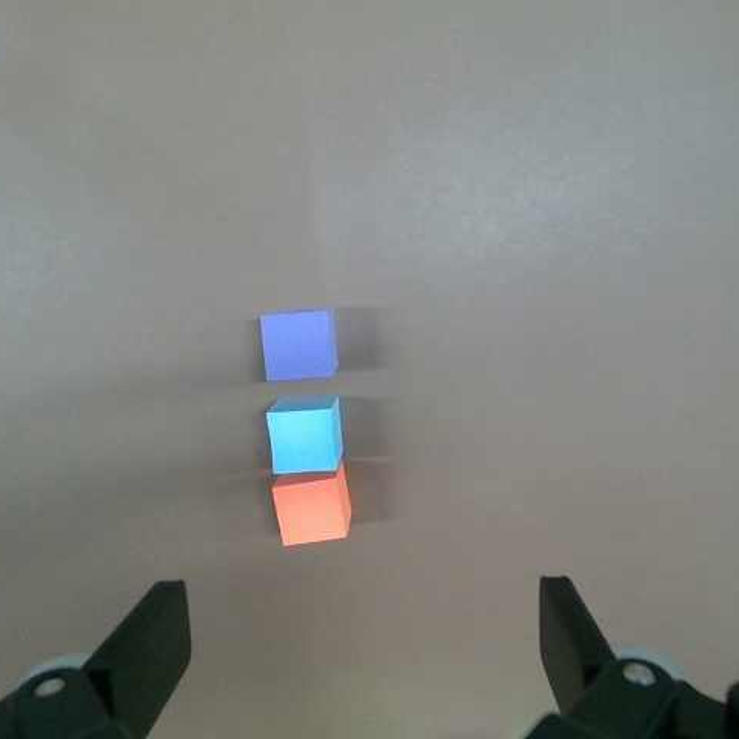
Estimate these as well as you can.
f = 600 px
sideways move to the orange block at (313, 508): Left: 71 mm.
L/R of the purple block at (299, 344) w.r.t. gripper: Left.
remaining gripper advance to the orange block at (313, 508): 388 mm.
gripper lateral delta to the blue block at (305, 434): Left: 76 mm.
